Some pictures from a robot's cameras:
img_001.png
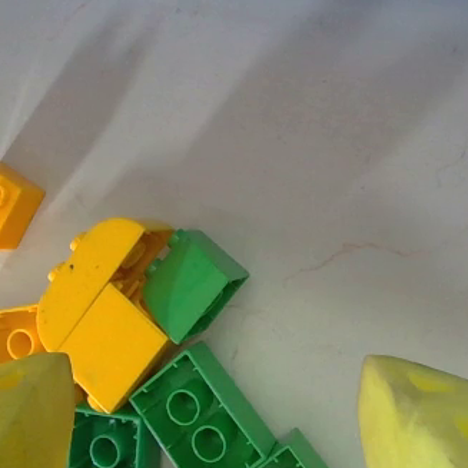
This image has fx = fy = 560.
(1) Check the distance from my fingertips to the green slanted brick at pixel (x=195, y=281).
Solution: About 0.114 meters
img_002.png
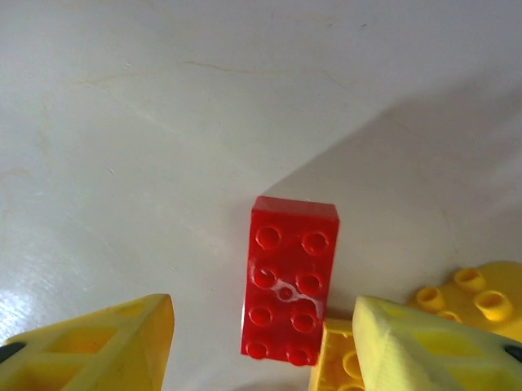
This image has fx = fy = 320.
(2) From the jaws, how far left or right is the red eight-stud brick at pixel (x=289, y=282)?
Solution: 0.009 meters right
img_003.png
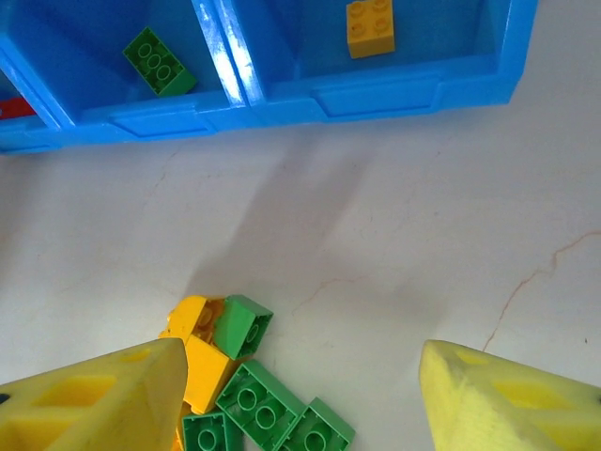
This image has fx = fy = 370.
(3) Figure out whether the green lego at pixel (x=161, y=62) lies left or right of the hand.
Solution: Left
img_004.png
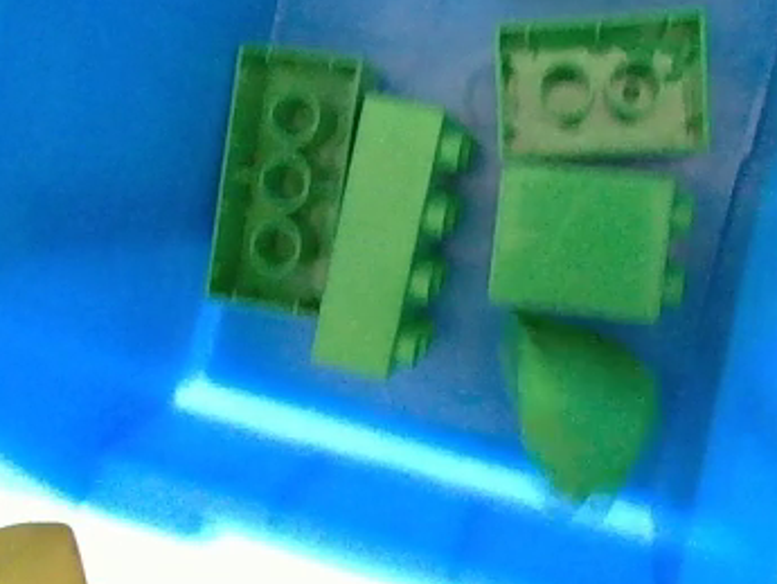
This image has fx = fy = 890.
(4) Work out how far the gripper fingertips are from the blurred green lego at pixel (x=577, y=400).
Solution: About 0.103 meters
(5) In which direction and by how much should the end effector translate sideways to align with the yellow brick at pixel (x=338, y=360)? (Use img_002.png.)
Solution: 0.029 meters right
